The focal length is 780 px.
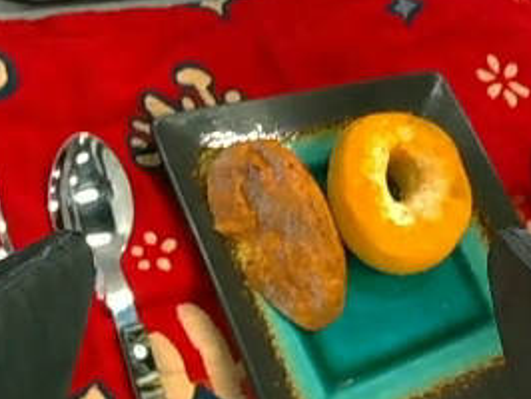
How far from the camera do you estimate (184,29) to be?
0.463m

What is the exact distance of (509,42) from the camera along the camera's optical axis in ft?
1.890

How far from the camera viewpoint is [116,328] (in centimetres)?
37.2

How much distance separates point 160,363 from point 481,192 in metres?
0.225

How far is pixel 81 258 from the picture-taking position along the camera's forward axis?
0.475ft

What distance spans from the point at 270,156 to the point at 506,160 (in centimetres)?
19.8

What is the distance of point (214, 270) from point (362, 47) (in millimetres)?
204

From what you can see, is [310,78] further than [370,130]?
Yes

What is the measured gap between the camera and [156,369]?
36.8 centimetres

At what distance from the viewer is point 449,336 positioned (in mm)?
437

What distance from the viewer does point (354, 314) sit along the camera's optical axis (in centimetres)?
42.3

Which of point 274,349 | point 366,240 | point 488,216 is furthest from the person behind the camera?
point 488,216

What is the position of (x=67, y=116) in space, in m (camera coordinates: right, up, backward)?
(-0.101, 0.043, -0.407)

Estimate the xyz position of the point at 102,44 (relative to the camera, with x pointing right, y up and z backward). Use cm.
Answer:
(-8.9, 8.6, -43.4)

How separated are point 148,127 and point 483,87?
0.254 meters

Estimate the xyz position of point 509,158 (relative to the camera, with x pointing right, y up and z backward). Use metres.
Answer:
(0.168, 0.028, -0.525)

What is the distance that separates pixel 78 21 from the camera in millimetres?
438

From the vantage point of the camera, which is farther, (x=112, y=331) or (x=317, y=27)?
(x=317, y=27)

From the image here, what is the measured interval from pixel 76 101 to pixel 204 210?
8.9 cm

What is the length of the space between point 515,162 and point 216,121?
0.221 meters

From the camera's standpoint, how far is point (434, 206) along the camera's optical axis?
42.6 cm

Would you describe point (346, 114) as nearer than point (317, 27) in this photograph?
Yes

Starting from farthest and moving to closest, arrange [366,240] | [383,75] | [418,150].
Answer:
[383,75] > [418,150] > [366,240]
